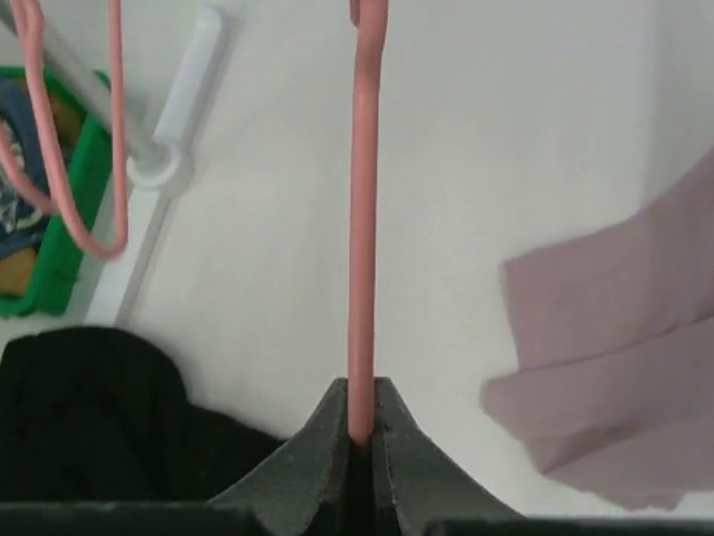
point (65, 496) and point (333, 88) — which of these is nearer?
point (65, 496)

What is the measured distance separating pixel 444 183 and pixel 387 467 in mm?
485

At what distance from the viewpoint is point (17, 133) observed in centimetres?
54.7

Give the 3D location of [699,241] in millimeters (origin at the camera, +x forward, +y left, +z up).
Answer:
(426, -246, 19)

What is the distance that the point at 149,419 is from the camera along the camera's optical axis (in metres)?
0.476

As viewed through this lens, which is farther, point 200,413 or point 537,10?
point 537,10

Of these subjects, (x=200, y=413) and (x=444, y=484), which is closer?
(x=444, y=484)

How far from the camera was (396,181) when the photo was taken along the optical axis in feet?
1.851

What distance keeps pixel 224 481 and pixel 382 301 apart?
19.4cm

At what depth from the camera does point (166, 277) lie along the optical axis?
57.2cm

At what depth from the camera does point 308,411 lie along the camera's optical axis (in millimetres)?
501

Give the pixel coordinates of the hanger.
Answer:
(362, 206)

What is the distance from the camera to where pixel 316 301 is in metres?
0.535

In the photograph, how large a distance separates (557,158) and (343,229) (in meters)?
0.202

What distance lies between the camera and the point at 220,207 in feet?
1.930

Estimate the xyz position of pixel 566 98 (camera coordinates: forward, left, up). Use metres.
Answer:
(0.564, -0.195, 0.158)

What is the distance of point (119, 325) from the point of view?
55.2cm

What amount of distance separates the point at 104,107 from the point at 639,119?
459 millimetres
